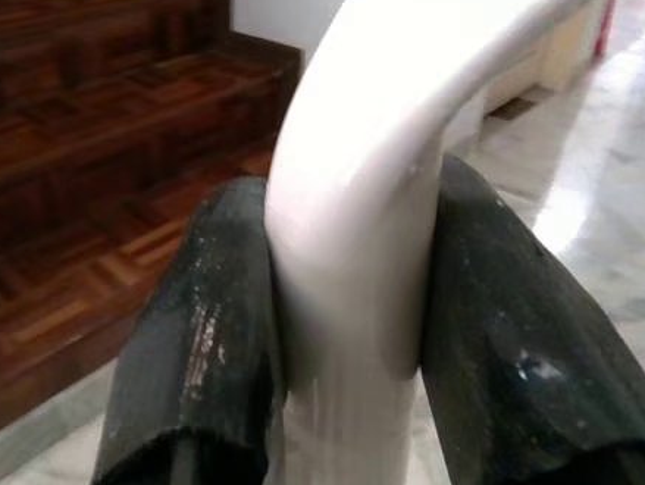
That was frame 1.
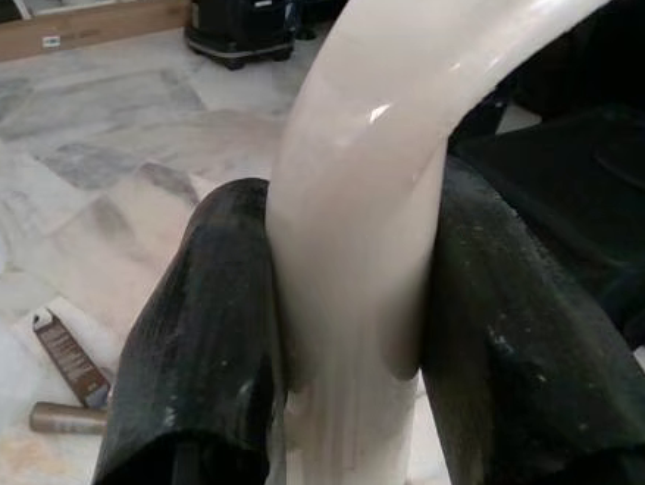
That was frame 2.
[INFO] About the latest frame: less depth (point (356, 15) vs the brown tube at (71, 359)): point (356, 15)
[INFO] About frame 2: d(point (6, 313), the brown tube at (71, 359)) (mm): 189
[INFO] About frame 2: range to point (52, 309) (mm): 989
